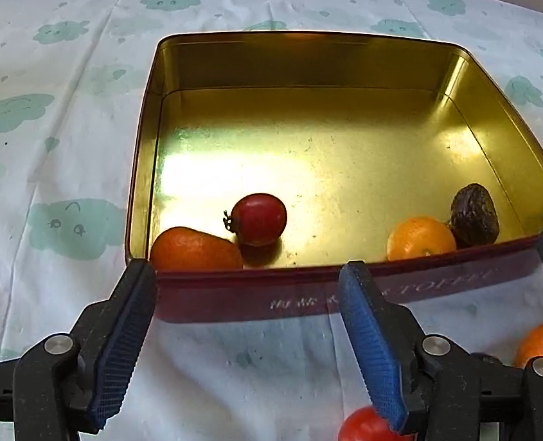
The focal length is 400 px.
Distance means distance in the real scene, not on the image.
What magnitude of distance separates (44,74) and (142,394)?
27.6cm

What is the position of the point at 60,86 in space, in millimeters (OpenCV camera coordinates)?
(-173, -106, 277)

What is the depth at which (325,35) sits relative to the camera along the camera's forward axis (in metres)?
0.255

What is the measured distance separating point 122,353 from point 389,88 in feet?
0.934

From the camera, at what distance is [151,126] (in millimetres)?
220

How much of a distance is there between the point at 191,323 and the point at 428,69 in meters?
0.256

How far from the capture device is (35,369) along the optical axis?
0.066m

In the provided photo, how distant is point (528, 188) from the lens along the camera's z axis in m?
0.220

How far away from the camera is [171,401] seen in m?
0.162

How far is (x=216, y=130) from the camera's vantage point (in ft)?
0.852

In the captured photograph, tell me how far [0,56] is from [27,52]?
3.4 cm

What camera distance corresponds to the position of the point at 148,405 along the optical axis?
160 millimetres

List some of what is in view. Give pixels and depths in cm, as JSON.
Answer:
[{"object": "wrinkled brown-black fruit", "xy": [473, 215], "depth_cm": 20.2}, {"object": "square tin", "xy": [373, 51], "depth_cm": 26.8}, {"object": "glossy dark red tomato", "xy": [258, 218], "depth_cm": 19.5}, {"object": "orange tangerine", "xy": [196, 251], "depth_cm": 16.4}, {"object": "bright red tomato", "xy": [366, 440], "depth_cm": 13.8}]

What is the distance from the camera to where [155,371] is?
0.170 m

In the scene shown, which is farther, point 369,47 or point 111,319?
point 369,47

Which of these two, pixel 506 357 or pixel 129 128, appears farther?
pixel 129 128

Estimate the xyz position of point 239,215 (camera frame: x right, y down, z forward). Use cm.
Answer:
(-1.6, -0.3, 19.5)

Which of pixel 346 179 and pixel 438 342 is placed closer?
pixel 438 342
